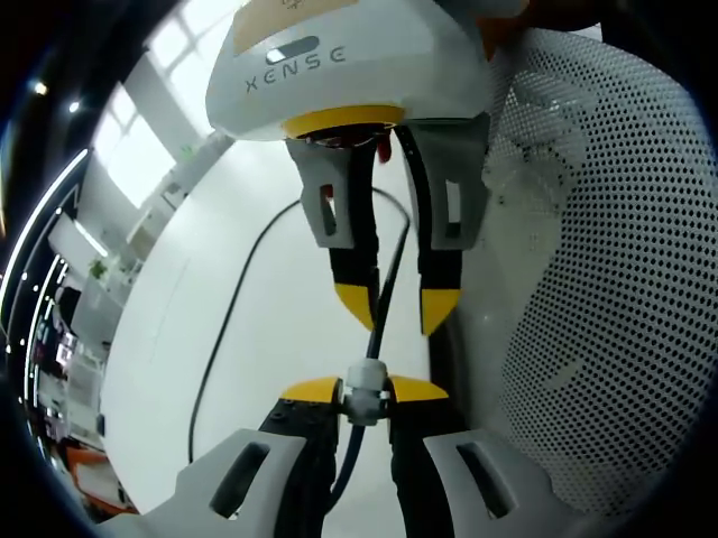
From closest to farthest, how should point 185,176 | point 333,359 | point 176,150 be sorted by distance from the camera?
point 333,359 → point 185,176 → point 176,150

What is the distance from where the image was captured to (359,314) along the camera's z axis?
13.4 cm

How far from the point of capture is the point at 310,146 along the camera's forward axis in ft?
0.292

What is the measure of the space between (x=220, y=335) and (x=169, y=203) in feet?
10.739

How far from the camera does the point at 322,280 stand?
0.961ft

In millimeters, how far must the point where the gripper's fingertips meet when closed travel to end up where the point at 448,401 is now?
48

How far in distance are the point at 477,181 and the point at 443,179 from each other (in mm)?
13

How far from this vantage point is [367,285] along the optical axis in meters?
0.123

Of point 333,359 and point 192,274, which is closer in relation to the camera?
point 333,359

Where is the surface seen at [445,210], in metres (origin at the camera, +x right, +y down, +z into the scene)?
(0.034, -0.025, 0.090)

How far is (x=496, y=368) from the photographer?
0.170 m

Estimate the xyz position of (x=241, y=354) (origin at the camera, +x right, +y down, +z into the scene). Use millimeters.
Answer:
(-159, 109, 270)

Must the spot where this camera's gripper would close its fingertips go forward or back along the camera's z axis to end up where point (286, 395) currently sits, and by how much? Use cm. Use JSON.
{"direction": "back", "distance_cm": 3.1}

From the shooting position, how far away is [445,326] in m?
0.213

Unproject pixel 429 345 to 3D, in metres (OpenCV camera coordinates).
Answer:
(0.060, 0.067, 0.203)

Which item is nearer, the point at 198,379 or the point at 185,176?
the point at 198,379

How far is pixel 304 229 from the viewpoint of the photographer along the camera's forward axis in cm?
37.0

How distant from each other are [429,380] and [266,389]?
0.177m

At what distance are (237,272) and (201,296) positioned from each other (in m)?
0.105

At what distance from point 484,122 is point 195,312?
0.483 metres

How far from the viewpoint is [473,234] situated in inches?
3.64

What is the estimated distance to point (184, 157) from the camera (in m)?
2.035

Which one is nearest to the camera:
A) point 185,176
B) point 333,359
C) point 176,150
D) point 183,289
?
point 333,359

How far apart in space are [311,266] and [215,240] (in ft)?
1.128

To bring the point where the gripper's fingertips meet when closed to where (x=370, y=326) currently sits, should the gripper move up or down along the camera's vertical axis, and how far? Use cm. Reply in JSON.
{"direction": "up", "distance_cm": 2.6}

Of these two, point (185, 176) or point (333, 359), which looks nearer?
point (333, 359)

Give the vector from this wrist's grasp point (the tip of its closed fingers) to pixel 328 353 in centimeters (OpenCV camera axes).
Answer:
(-3.9, 2.6, 11.7)
